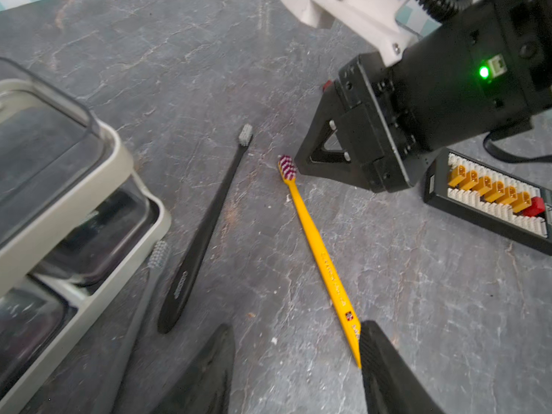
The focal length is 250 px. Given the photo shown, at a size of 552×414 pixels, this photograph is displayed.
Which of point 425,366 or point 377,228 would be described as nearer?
point 425,366

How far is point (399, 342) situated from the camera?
0.195 metres

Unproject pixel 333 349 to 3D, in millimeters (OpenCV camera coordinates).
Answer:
(45, 101, 190)

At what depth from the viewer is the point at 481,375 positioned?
0.188 metres

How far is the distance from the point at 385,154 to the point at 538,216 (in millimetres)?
245

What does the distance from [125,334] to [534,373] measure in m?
0.320

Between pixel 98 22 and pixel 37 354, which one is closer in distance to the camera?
pixel 37 354

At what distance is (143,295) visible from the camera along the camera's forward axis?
193 millimetres

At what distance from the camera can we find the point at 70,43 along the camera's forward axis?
0.998 feet

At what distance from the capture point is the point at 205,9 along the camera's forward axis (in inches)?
14.16

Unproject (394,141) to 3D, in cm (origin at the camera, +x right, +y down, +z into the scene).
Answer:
(6.5, -3.3, 12.9)

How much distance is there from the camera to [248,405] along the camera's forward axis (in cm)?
17.3

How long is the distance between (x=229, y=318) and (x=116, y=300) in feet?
0.273

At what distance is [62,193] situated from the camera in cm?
12.2

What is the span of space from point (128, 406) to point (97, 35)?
36.7 cm

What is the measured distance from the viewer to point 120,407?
0.170 m

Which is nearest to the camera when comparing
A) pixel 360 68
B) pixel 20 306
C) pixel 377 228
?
pixel 360 68

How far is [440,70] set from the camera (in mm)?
117

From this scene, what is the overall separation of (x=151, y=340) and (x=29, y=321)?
6.8 cm

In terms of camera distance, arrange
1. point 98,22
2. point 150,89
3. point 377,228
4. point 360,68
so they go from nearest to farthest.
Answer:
point 360,68, point 377,228, point 150,89, point 98,22

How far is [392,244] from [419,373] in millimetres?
96

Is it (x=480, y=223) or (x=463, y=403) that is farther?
(x=480, y=223)

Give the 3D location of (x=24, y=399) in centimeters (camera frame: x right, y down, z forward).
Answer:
(-14.8, 10.7, 16.5)
